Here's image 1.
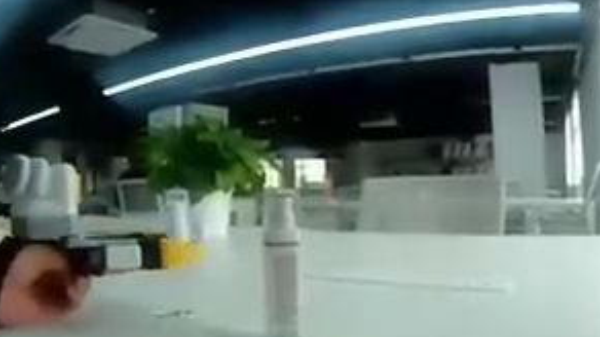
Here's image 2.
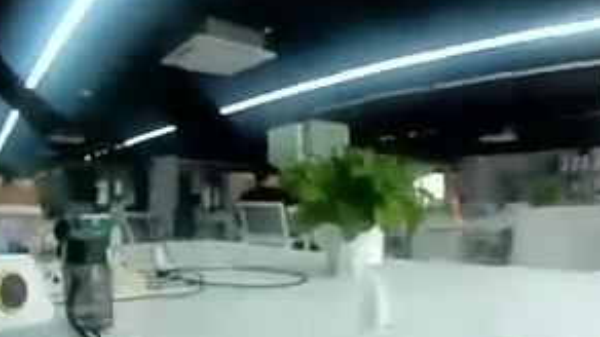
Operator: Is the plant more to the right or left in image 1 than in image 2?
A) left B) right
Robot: A) left
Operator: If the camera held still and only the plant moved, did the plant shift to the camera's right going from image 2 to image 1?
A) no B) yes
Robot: A) no
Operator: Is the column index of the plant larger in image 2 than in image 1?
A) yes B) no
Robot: A) yes
